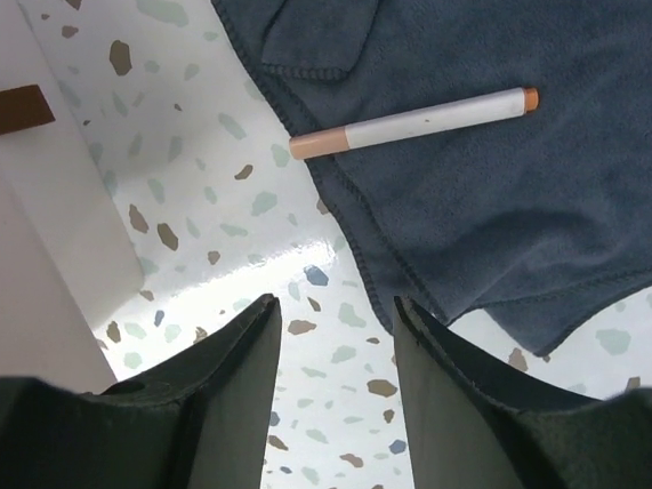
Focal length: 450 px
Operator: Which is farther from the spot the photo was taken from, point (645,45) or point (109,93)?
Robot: point (109,93)
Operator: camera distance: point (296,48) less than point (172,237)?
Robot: yes
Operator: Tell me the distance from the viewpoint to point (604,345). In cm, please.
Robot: 27.2 centimetres
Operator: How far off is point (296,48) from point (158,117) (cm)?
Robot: 10.3 centimetres
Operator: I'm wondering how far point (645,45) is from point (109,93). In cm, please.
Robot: 28.4 centimetres
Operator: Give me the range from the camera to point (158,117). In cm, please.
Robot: 27.3 centimetres
